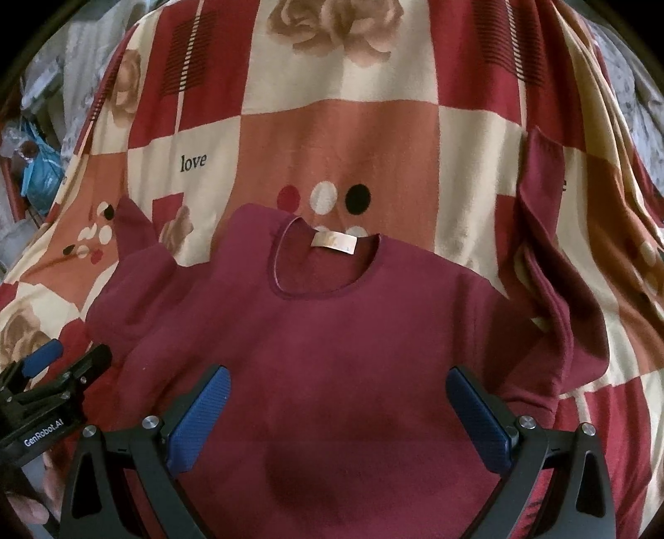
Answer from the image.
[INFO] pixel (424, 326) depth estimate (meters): 0.188
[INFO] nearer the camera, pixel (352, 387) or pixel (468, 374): pixel (468, 374)
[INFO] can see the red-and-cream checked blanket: yes
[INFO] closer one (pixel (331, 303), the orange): no orange in this image
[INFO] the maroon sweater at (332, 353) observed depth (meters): 0.182
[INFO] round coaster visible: no
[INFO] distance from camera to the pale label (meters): 0.259
